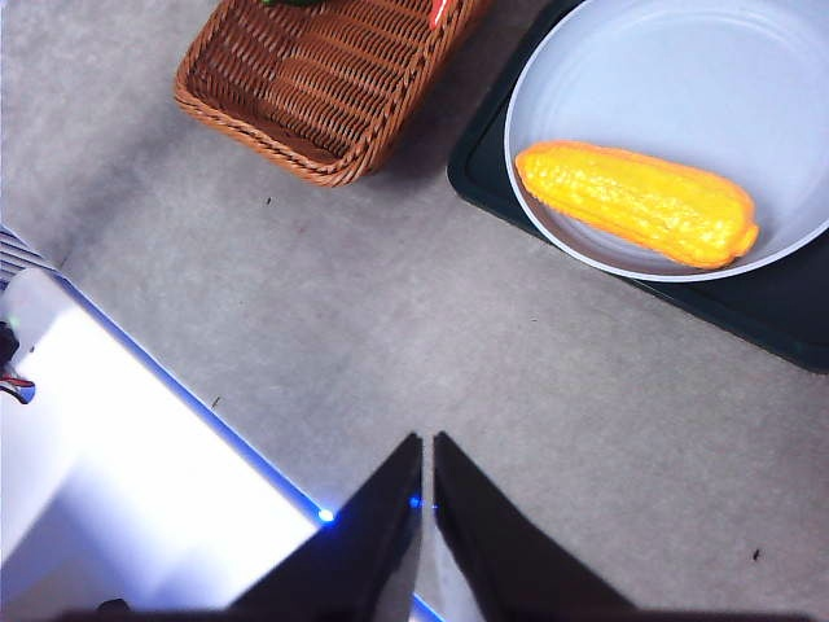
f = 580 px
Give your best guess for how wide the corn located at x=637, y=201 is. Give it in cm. Just about 4.6 centimeters.
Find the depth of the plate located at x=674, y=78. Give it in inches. The camera is 14.2 inches from the plate located at x=674, y=78.
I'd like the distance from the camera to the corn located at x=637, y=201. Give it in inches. It's about 12.3 inches away.
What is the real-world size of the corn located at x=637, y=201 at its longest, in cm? It's 13.9 centimeters long.
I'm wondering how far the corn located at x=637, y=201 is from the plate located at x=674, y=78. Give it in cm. The distance is about 10.6 centimeters.
